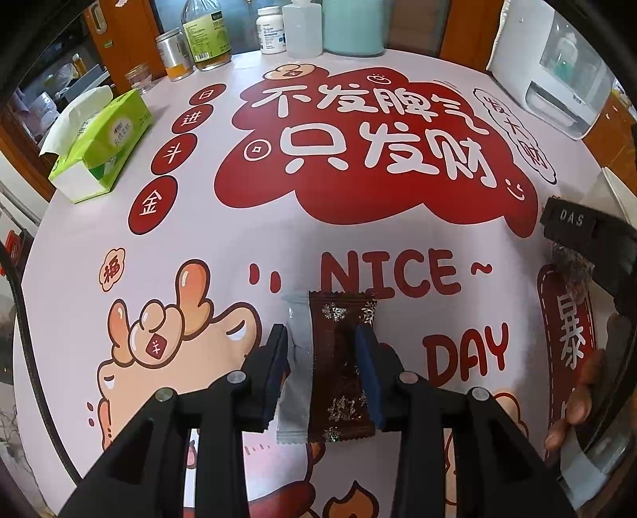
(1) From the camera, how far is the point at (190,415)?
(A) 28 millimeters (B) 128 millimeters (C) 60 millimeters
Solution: C
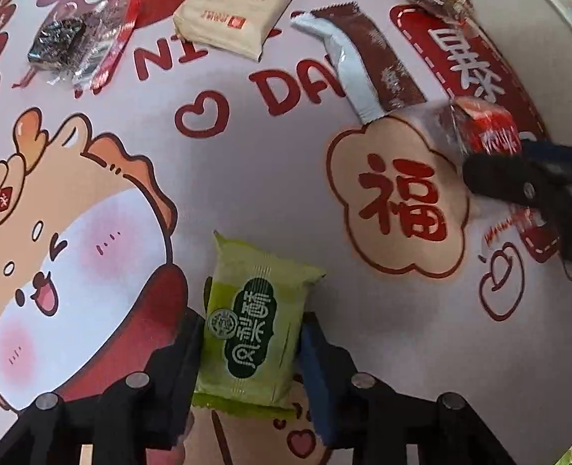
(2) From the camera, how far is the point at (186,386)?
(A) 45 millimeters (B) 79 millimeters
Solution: B
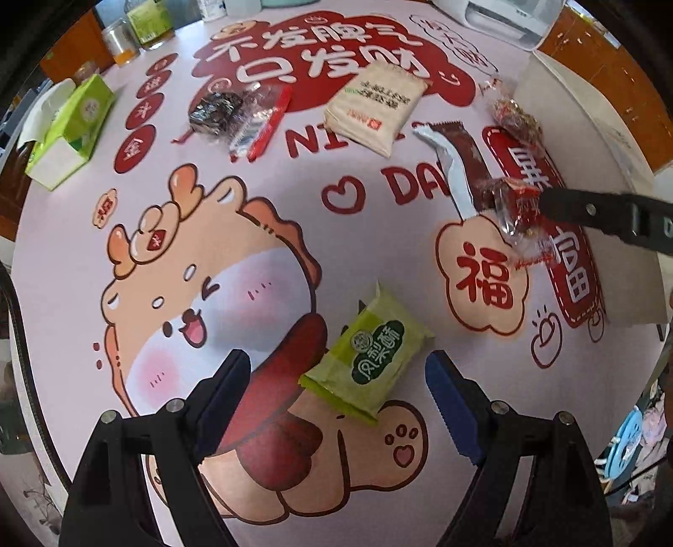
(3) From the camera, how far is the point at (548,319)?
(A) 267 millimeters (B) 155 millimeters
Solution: B
